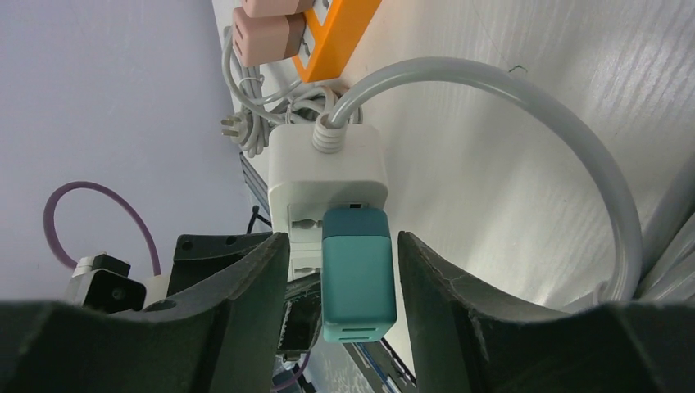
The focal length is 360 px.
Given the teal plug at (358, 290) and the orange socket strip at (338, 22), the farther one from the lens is the orange socket strip.
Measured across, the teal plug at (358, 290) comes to 2.6 cm.
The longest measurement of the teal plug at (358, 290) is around 5.1 cm.
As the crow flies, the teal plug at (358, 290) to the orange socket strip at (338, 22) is 17.9 cm.
